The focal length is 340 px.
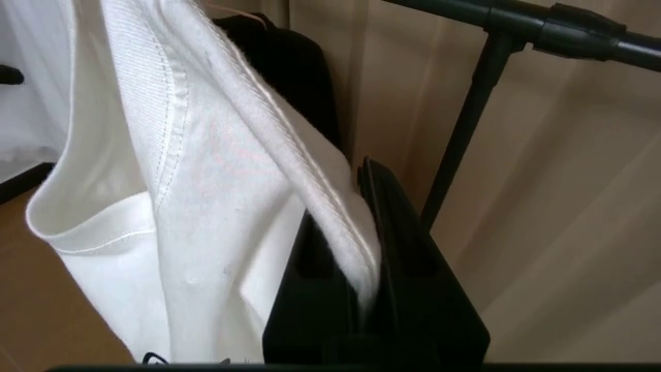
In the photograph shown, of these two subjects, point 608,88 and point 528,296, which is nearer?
point 608,88

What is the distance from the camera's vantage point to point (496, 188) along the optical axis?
2.096ft

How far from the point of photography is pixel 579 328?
0.72 metres

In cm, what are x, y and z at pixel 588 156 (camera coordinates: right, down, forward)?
(40.3, -4.7, 50.3)

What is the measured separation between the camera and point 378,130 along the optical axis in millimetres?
705

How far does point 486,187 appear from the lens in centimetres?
64.9

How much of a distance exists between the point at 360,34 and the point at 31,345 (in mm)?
1266

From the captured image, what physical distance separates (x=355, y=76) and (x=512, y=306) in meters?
0.66

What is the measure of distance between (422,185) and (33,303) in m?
1.24

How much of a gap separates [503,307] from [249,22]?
2.808 ft

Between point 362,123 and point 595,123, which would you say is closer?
point 595,123

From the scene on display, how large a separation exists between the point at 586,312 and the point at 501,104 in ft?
1.64

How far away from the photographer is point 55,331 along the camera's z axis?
102.3 centimetres

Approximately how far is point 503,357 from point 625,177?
26.38 inches

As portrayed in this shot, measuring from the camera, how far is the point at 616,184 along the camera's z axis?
1.650ft

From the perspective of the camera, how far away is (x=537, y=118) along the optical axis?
1.680ft

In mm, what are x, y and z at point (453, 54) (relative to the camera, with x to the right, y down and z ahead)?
(199, -210, 517)

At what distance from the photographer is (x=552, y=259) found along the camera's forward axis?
65.4 centimetres

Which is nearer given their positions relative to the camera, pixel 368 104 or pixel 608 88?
pixel 608 88

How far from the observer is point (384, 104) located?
0.65m

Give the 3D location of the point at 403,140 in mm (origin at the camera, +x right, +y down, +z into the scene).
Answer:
(158, -98, 689)
